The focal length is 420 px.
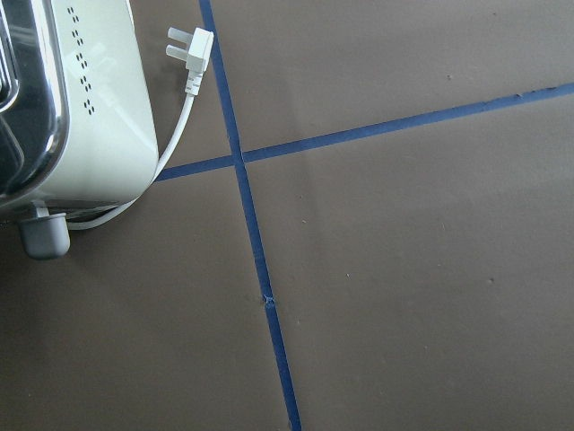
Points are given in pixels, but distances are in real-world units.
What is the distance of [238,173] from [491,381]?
0.30 meters

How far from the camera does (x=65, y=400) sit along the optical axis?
0.38m

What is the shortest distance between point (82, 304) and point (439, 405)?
1.117ft

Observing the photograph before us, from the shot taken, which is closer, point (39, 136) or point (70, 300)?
point (39, 136)

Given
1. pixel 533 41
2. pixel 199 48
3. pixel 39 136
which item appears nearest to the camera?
pixel 39 136

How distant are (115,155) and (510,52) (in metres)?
0.35

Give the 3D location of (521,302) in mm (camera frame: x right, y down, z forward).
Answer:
(215, 77, 383)

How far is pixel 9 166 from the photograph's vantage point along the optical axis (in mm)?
203

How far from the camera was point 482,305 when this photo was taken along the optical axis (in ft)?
1.26

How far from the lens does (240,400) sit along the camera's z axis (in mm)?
383

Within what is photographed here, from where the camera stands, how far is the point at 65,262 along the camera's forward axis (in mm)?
381

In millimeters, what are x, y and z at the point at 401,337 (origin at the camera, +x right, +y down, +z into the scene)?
(105, 109, 383)

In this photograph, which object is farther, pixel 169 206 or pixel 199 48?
pixel 169 206

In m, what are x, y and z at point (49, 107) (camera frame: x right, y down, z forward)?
(-0.116, -0.054, 0.204)

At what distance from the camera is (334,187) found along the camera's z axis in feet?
1.25

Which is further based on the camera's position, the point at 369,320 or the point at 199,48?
the point at 369,320

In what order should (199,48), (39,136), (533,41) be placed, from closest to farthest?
1. (39,136)
2. (199,48)
3. (533,41)

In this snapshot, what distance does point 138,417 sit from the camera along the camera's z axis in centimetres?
38.3

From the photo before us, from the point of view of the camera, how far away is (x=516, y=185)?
38.2 cm

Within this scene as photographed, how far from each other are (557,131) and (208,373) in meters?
0.39

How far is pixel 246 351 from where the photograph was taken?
1.256 ft

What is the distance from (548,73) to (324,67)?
20.6 centimetres

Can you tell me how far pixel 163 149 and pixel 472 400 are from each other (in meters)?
0.36
